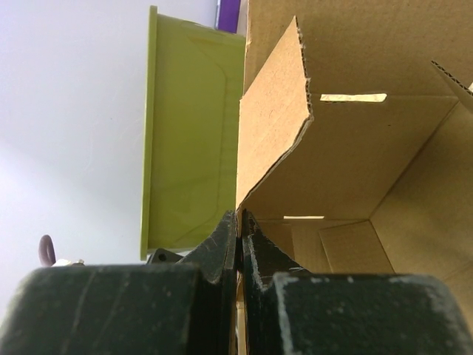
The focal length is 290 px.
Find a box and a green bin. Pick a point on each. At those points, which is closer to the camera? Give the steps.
Box: pixel (357, 183), depth ≈ 19.3 cm
Green bin: pixel (194, 81), depth ≈ 39.3 cm
Comparison: 19.3 < 39.3
Answer: box
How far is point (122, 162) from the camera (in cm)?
63.5
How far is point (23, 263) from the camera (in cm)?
61.7
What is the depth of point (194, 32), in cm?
39.1
